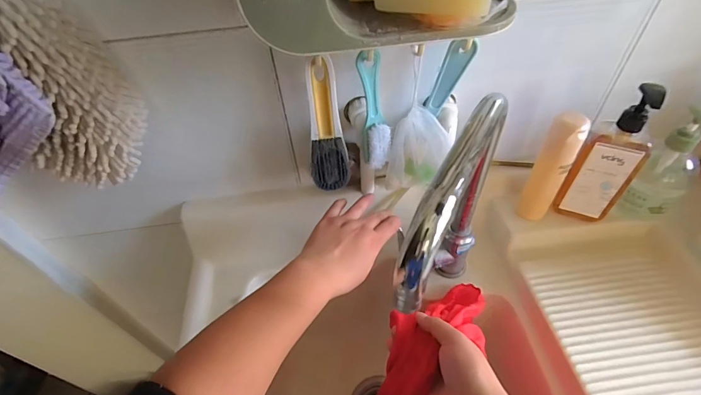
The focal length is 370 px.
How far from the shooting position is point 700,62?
0.54 m

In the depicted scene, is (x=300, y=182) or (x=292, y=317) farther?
(x=300, y=182)

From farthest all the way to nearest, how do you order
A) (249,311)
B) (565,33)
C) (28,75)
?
(565,33), (28,75), (249,311)

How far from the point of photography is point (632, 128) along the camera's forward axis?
1.422 ft

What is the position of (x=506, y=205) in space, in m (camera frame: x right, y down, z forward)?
(0.244, 0.012, 0.572)

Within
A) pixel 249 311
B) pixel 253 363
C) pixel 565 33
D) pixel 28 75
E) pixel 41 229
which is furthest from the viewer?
pixel 41 229

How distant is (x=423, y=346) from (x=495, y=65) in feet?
1.19

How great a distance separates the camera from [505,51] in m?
0.47

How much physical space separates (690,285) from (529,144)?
0.28m

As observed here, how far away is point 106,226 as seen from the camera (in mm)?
700

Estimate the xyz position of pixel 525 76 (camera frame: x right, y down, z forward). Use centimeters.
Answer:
(23.7, -16.5, 49.6)

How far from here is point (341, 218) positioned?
425mm

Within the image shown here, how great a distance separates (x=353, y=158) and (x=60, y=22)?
1.143 feet

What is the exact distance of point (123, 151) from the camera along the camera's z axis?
41.6cm

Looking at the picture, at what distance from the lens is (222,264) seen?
0.59m

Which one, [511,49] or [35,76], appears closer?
[35,76]

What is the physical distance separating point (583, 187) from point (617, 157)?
64 mm

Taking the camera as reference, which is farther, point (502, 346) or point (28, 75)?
point (502, 346)

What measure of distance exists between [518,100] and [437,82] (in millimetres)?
161

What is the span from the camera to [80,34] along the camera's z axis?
13.79 inches

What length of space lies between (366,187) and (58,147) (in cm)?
37.9

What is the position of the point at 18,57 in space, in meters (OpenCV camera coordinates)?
(-0.300, -0.127, 0.330)

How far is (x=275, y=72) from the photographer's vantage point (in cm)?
43.2
